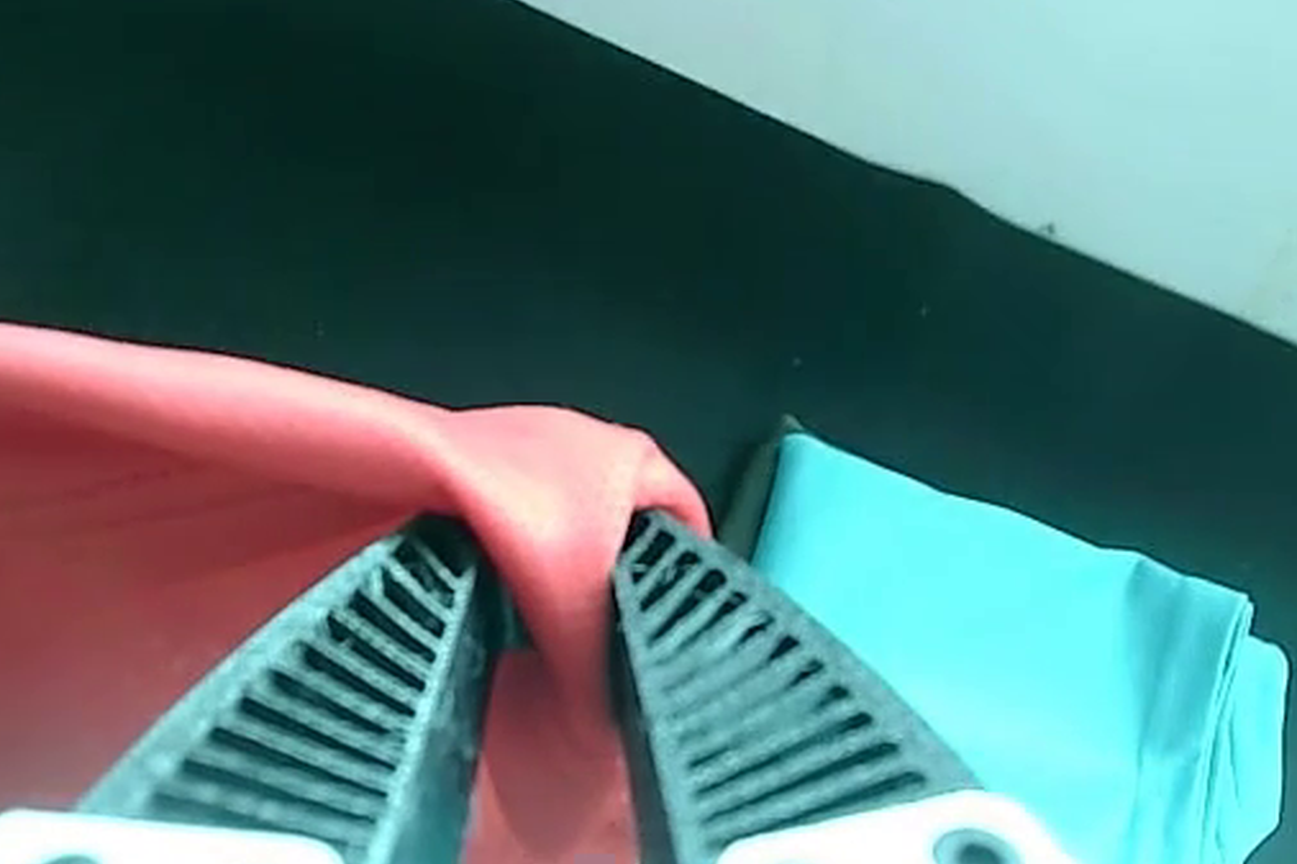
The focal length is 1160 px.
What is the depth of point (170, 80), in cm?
44.1
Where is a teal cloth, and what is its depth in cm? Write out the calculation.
Pixel: (1095, 680)
Endpoints: (810, 436), (1275, 824)
Apparent size = sqrt((1275 - 810)^2 + (824 - 436)^2) = 606 px
True size ≈ 20.0 cm
Depth = focal length * true size / apparent size = 1160 * 20.0 / 606 = 38.3 cm
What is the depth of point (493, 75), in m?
0.476
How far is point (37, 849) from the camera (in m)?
0.075
